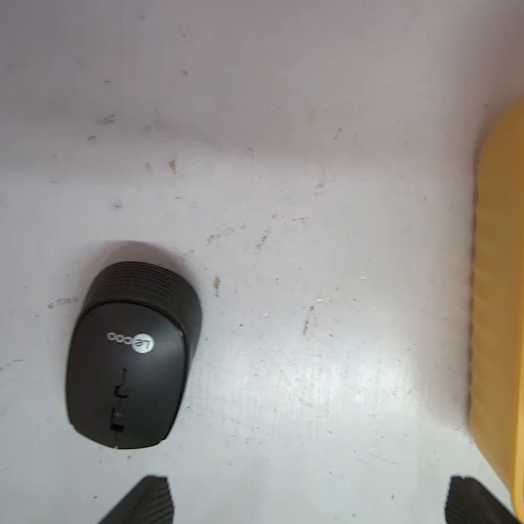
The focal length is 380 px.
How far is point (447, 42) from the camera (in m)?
0.20
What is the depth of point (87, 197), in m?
0.19
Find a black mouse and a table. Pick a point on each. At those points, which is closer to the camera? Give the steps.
Black mouse: pixel (132, 362), depth ≈ 18.4 cm
Table: pixel (319, 214), depth ≈ 21.3 cm
Compare the depths: 18.4 < 21.3
Answer: black mouse
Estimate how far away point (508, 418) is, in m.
0.20
